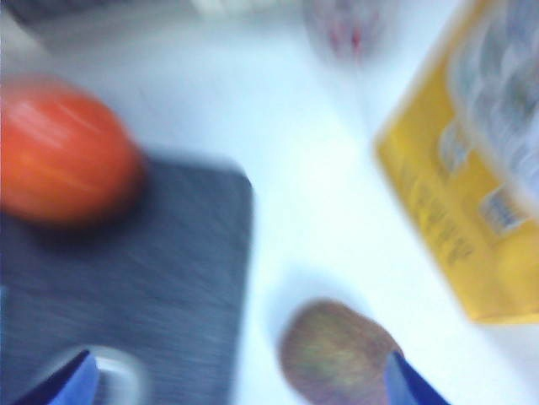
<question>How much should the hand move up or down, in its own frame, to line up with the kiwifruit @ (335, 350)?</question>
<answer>8.4 cm down</answer>
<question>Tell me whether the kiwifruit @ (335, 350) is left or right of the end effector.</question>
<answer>Right</answer>
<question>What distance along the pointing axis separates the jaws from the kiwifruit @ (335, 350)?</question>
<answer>Around 7.3 cm</answer>
